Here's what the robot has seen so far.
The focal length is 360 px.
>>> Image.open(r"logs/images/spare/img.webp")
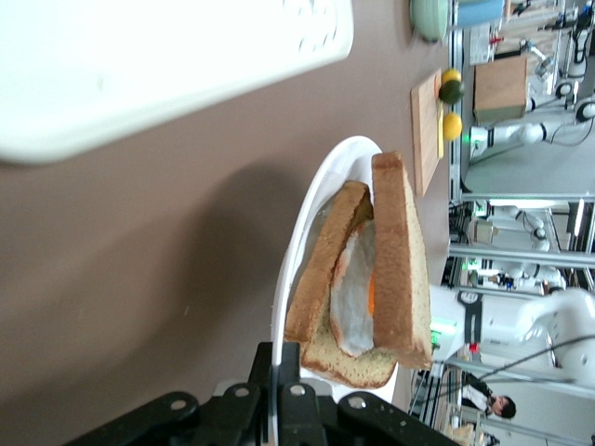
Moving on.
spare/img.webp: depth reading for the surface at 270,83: 280 mm.
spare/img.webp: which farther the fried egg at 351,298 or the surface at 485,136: The surface at 485,136.
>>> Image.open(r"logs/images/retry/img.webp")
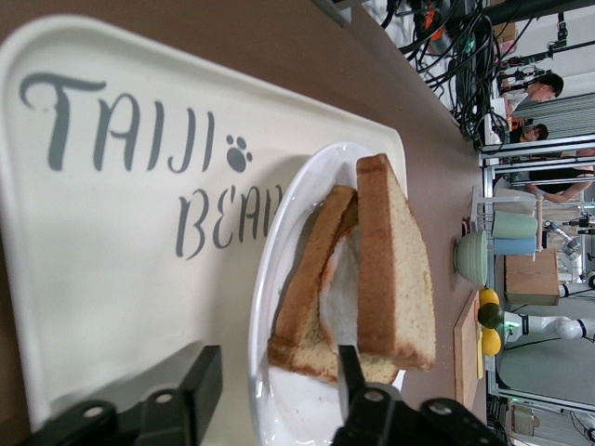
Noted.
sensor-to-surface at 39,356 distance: 111 mm.
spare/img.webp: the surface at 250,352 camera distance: 273 mm.
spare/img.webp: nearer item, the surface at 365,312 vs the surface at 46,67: The surface at 46,67.
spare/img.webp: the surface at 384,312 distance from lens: 174 mm.
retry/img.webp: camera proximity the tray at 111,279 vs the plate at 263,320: The tray.
